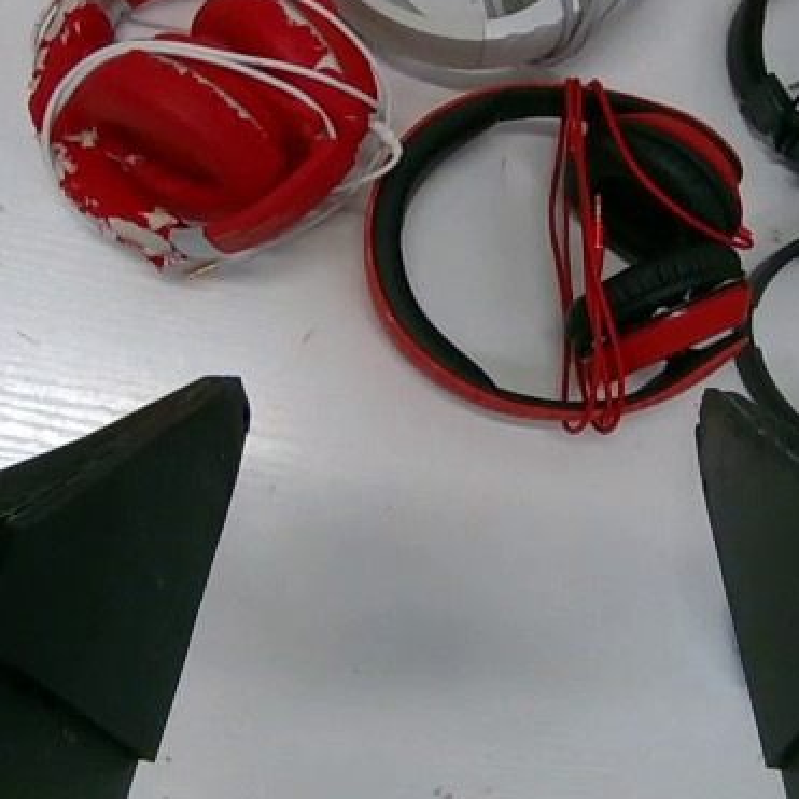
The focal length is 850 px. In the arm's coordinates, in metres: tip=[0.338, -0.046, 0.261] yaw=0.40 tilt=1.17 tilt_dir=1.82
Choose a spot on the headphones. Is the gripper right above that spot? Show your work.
Headphones: at (220, 136)
Spot straight below the gripper: (295, 477)
Gap right in the picture ≈ -0.047 m
Gap up in the picture ≈ 0.118 m
Picture right, in the arm's axes = (cos(yaw), sin(yaw)) = (cos(0.40), sin(0.40)) = (0.921, 0.389)
Picture up, in the arm's axes = (-sin(yaw), cos(yaw)) = (-0.389, 0.921)
Move = gap right × picture right + gap up × picture up = -0.047 × (0.921, 0.389) + 0.118 × (-0.389, 0.921) = (-0.089, 0.090) m
New position = tip + move = (0.338, -0.046) + (-0.089, 0.090) = (0.249, 0.044) m
Distance to move = √((-0.089)² + 0.090²) = 0.127 m
Lined up (within 0.02 m)? 0.127 ≥ 0.02, so no
